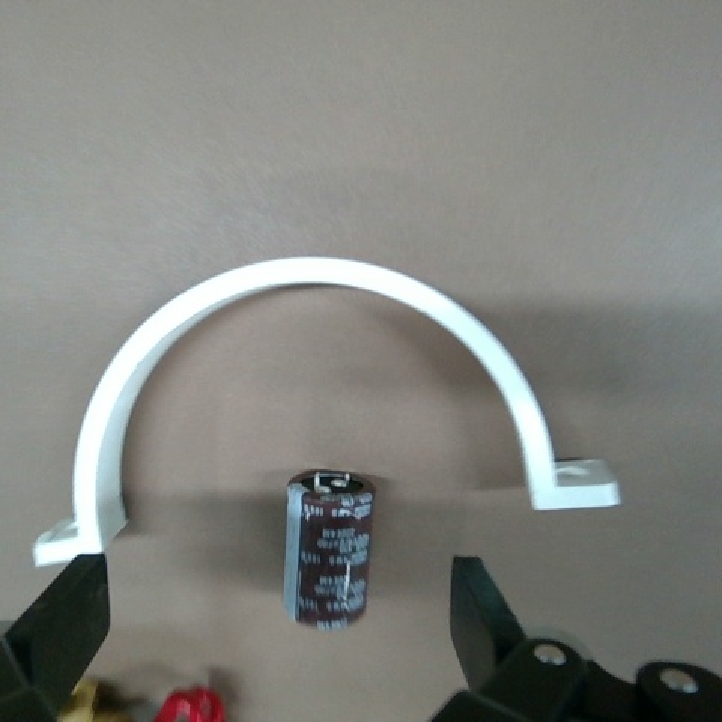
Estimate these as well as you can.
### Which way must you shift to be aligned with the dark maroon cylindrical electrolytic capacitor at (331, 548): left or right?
right

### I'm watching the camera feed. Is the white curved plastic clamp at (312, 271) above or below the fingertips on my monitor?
Above.

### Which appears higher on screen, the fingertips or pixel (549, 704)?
The fingertips.

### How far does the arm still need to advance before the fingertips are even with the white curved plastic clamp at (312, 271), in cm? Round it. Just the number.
3

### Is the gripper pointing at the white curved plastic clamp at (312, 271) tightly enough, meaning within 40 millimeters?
No.

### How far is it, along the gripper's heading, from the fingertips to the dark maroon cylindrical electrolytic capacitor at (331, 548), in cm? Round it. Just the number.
3

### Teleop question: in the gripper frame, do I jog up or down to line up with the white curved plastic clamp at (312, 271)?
up

